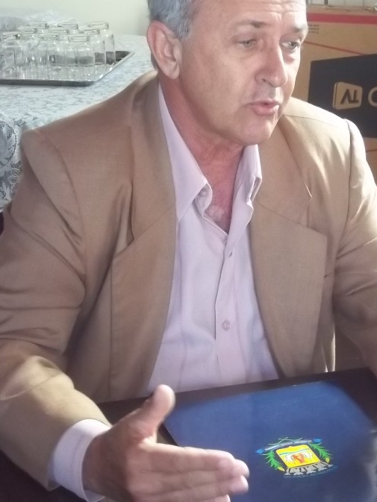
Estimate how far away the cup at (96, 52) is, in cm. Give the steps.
Edges: (87, 27), (100, 78)
Physical size: about 14.1 cm
Size in the image = sqrt((100 - 87)^2 + (78 - 27)^2) = 53 px
Focal length: about 1370 px
Depth = focal length * physical size / size in the image = 1370 * 14.1 / 53 = 364.5 cm
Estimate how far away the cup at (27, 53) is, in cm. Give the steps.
Edges: (27, 32), (27, 79)
Physical size: about 12.6 cm
Size in the image = 79 - 32 = 47 px
Depth = focal length * physical size / size in the image = 1370 * 12.6 / 47 = 367.3 cm
